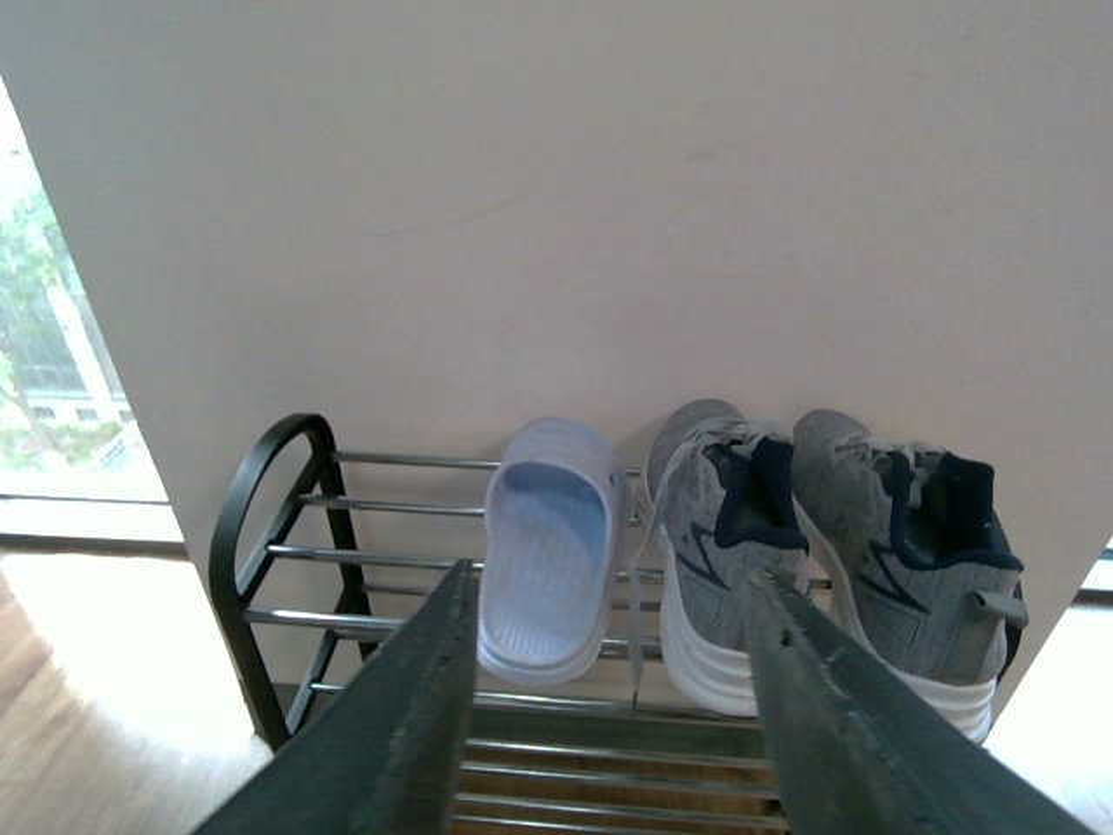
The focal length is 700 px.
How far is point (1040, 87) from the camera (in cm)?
43.3
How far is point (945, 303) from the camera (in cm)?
51.3
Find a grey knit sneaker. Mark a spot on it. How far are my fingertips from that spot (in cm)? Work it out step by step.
Where the fingertips would meet: pixel (611, 581), depth ~ 10.0 cm
Grey knit sneaker: pixel (906, 534), depth ~ 35.9 cm
Forward = object depth - fingertip depth = 35.9 - 10.0 = 25.9 cm
Right of the fingertips ~ 17.5 cm
Down from the fingertips ~ 3.4 cm
Straight-line distance = sqrt(forward**2 + right**2 + down**2) = sqrt(25.9**2 + 17.5**2 + 3.4**2) = 31.4 cm
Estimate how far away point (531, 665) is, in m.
0.394
